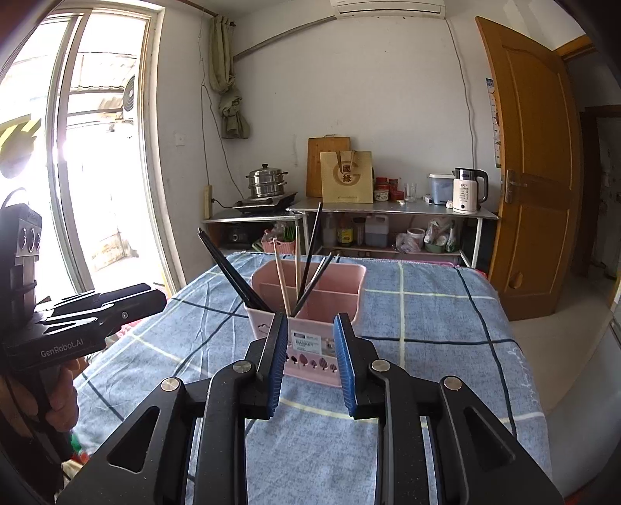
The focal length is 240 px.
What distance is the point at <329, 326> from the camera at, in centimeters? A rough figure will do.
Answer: Close to 25 cm.
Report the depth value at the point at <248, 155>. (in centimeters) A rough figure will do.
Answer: Maybe 175 cm.
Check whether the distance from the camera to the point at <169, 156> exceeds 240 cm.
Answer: No.
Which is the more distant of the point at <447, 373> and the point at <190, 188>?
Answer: The more distant is the point at <190, 188>.
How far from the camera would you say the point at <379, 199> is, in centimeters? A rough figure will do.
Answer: I'd estimate 142 cm.
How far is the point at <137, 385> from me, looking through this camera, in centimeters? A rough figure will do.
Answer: Maybe 28 cm.
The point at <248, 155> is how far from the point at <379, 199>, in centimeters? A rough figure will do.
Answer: I'd say 109 cm.
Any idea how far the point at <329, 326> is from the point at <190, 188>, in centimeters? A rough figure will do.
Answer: Just about 149 cm.
